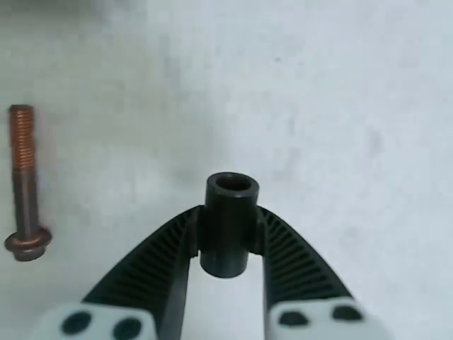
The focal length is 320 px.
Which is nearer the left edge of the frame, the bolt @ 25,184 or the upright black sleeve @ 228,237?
the bolt
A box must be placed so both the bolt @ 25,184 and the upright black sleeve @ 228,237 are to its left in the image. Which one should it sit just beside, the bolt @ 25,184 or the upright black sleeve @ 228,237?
the upright black sleeve
